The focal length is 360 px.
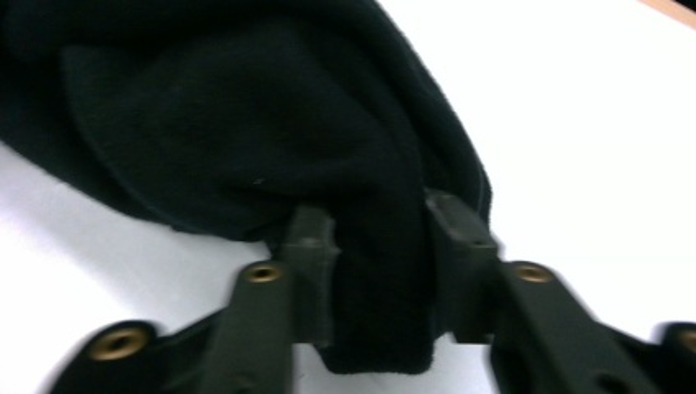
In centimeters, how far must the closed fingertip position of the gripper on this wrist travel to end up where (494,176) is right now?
10.7

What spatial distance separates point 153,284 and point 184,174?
0.067m

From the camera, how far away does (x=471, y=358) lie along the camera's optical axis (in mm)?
137

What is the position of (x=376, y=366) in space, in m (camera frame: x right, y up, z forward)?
(0.008, -0.046, 0.095)

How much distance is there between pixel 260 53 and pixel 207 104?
0.061 feet

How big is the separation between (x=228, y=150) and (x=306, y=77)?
0.089ft

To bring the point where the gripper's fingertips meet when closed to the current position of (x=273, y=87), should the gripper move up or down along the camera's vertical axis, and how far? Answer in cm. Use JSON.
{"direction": "up", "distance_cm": 3.4}

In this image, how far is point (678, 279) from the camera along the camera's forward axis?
0.179 m

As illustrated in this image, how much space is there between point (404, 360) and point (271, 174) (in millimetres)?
59

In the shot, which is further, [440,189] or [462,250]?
[440,189]

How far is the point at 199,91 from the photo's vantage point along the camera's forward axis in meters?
0.090

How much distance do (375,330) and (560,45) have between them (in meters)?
0.266

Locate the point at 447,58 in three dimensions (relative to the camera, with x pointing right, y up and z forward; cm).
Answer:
(6.5, 9.0, 23.2)

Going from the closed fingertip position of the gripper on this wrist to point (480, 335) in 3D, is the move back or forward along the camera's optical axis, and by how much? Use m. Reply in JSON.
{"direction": "back", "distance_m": 0.036}

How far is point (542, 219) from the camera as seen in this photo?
0.182 metres

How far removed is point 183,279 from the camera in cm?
14.2

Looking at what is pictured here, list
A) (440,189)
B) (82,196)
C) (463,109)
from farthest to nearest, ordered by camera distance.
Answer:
(463,109), (82,196), (440,189)

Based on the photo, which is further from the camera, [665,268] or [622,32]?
[622,32]

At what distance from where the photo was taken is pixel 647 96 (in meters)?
0.246

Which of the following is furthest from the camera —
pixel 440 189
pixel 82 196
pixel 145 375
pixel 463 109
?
pixel 463 109

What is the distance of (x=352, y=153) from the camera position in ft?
0.288

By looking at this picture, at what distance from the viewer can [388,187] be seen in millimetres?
88

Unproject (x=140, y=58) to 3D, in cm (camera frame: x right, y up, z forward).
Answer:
(-5.9, 3.9, 10.1)

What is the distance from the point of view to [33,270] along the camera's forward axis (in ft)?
0.441

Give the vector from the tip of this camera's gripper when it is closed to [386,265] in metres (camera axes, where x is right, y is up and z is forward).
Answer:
(0.001, -0.011, -0.022)

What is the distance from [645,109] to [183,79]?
0.936 feet
